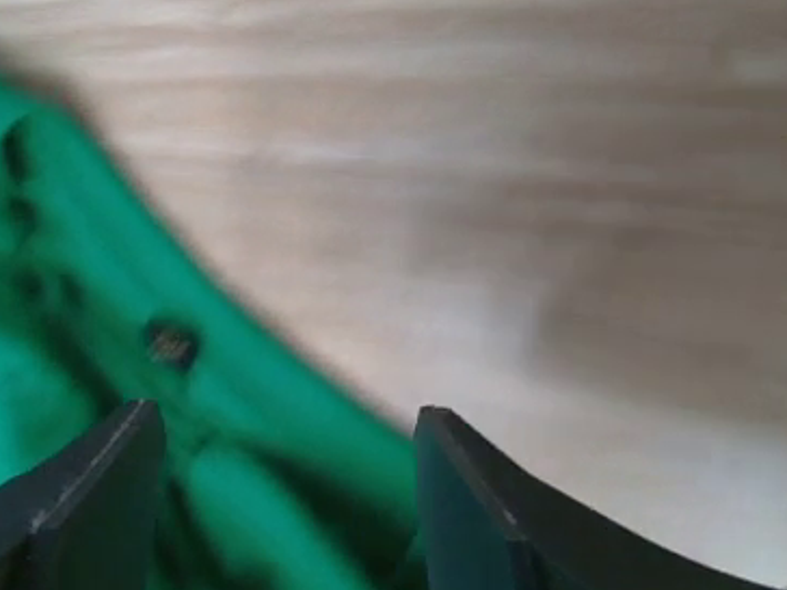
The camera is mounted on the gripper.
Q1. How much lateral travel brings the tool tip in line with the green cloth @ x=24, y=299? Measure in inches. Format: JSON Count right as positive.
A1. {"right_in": -2.9}

